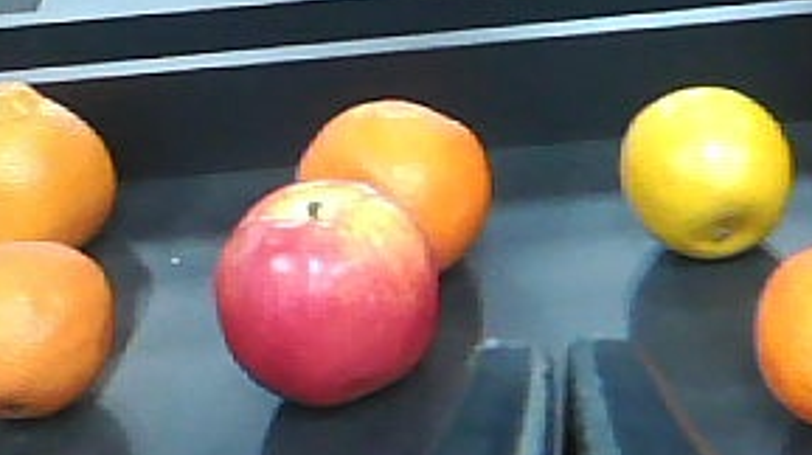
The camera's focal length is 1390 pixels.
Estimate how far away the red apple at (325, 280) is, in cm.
60.2
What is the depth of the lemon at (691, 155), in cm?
67.5
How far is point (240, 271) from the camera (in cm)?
58.4
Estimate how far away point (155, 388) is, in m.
0.640
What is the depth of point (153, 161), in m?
0.846
